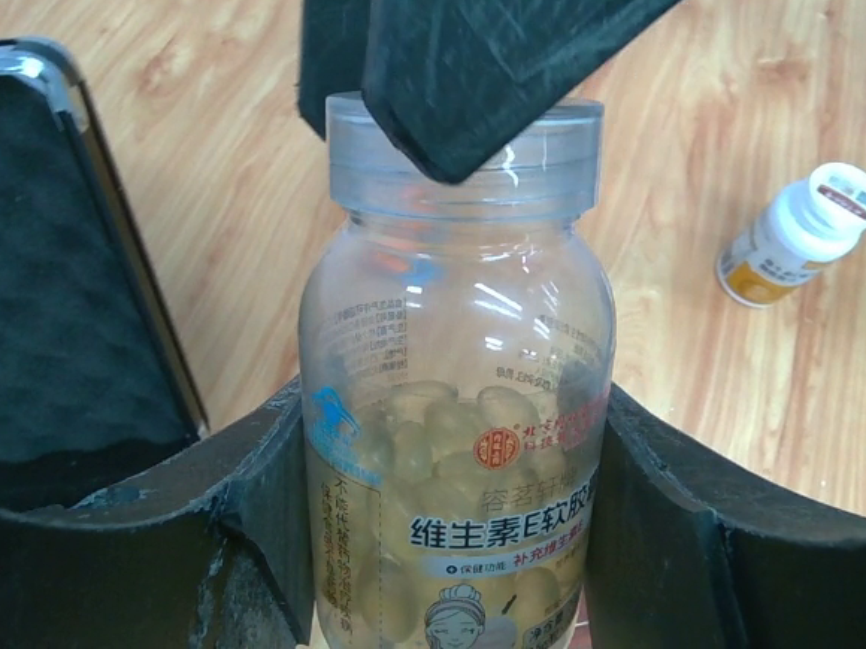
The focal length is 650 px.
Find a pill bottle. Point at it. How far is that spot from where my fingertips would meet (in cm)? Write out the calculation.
Where the fingertips would meet: at (455, 372), depth ~ 14.9 cm
Pill bottle: at (460, 327), depth ~ 8.2 cm
Forward = object depth - fingertip depth = 8.2 - 14.9 = -6.7 cm
Right of the fingertips ~ 0.1 cm
Down from the fingertips ~ -1.4 cm
Total distance = sqrt(forward**2 + right**2 + down**2) = sqrt((-6.7)**2 + 0.1**2 + (-1.4)**2) = 6.8 cm
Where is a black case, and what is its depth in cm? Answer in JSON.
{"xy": [8, 394], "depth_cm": 29.4}
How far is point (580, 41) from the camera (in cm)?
6.1
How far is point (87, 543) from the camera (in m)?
0.044
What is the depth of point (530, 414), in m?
0.085
